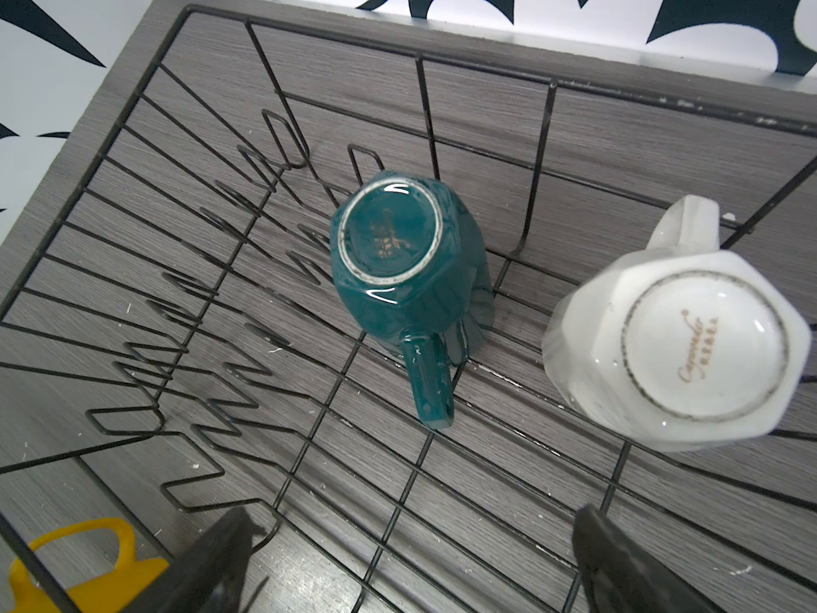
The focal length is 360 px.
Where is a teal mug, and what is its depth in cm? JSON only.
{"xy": [410, 272], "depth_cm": 14.6}
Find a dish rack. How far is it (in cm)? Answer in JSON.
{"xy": [417, 523], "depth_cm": 25.0}
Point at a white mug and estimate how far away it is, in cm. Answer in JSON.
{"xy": [678, 342], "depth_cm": 11.9}
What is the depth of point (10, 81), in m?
0.45
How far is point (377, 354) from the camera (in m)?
0.28
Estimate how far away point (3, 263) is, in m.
0.44
